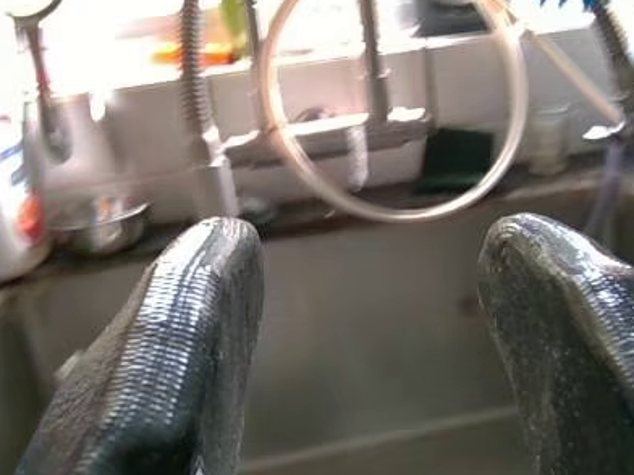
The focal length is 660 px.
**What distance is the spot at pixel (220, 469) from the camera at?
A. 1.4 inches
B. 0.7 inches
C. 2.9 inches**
C

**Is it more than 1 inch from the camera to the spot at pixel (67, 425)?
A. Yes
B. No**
A

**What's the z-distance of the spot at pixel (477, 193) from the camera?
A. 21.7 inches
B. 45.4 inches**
A

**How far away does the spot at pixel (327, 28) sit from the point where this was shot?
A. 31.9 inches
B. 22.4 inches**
B

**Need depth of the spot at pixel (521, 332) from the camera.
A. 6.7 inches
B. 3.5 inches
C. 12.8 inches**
B

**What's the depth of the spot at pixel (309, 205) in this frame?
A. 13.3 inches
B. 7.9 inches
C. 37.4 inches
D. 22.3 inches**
D

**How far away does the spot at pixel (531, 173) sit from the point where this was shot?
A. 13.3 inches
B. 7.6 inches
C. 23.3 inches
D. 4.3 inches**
C

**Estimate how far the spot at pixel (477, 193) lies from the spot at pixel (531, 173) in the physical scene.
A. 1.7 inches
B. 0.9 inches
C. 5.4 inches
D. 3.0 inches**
D

